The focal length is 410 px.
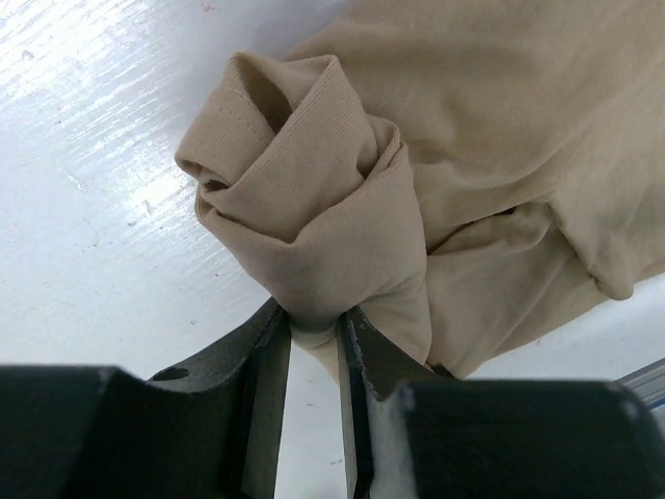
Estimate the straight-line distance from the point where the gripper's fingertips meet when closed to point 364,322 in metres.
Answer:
0.041

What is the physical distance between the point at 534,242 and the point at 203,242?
144 millimetres

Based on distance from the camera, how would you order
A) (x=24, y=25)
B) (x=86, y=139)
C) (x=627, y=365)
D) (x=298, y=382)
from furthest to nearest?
1. (x=627, y=365)
2. (x=298, y=382)
3. (x=86, y=139)
4. (x=24, y=25)

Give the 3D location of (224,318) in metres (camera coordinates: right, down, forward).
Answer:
(-0.049, 0.031, 0.189)

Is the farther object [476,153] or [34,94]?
[476,153]

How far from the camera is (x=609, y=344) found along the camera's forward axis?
0.928 feet

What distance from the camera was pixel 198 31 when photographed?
0.382 feet

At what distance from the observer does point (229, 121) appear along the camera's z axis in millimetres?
110

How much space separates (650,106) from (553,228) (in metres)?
0.060

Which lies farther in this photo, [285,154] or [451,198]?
[451,198]

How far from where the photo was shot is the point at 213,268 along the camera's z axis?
6.67 inches

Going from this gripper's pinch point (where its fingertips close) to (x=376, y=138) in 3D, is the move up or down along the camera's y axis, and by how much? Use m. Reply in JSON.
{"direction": "up", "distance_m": 0.055}

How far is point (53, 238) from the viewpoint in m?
0.145

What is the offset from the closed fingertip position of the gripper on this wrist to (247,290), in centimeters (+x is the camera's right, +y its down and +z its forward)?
(-3.1, -0.1, 3.2)

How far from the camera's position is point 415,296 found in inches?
6.42

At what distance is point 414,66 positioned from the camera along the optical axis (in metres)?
0.132

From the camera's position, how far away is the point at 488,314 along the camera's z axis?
0.706 ft

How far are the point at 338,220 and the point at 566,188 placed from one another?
0.111 metres

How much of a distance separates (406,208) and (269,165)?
49 mm

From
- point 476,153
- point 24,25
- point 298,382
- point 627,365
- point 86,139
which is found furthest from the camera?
point 627,365

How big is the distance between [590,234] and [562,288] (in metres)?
0.037

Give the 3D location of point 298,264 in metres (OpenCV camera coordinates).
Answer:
(-0.010, 0.004, 0.122)

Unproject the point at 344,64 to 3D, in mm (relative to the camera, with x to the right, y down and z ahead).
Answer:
(4, -59, 129)

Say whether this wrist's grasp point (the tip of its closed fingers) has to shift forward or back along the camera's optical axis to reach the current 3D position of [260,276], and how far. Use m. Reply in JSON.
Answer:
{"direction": "back", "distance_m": 0.023}

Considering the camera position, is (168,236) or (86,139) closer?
(86,139)

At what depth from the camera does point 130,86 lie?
12.1 centimetres

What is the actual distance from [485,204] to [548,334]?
13.9cm
